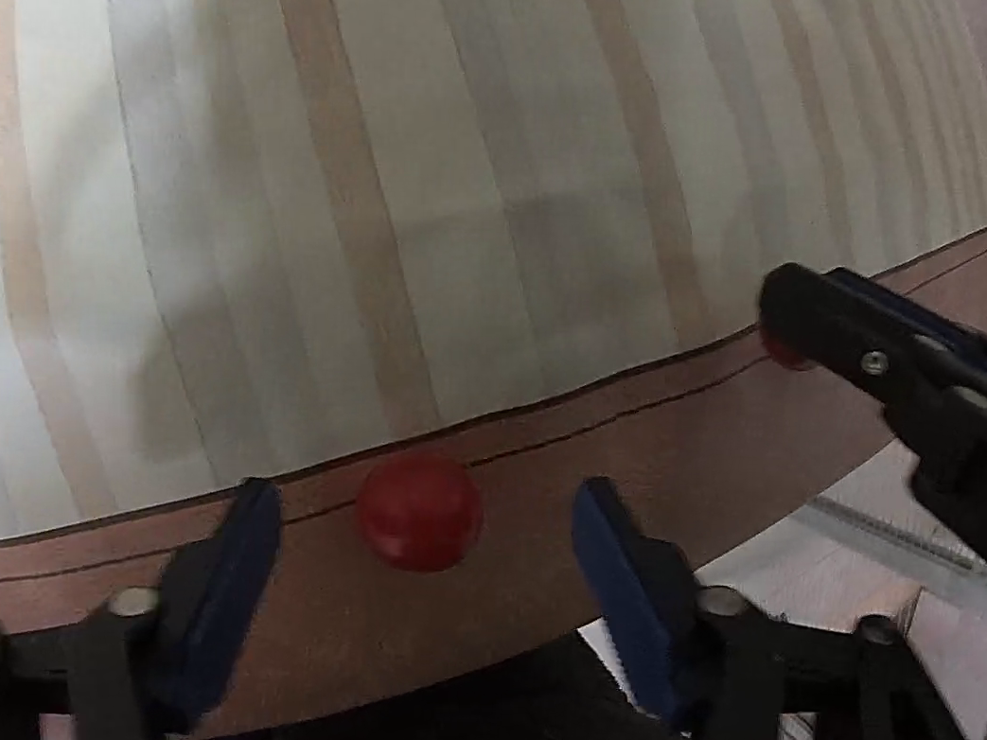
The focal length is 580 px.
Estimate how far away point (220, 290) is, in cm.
13.1
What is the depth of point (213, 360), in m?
0.13
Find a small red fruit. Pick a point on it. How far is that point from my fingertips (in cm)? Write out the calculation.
Where the fingertips would meet: at (422, 485), depth ~ 13.1 cm
Small red fruit: at (416, 504), depth ~ 13.0 cm
Ahead = object depth - fingertip depth = 13.0 - 13.1 = -0.1 cm
Right of the fingertips ~ -0.1 cm
Down from the fingertips ~ 0.4 cm
Straight-line distance = sqrt(ahead**2 + right**2 + down**2) = sqrt((-0.1)**2 + (-0.1)**2 + 0.4**2) = 0.4 cm
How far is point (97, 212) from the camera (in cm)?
12.3
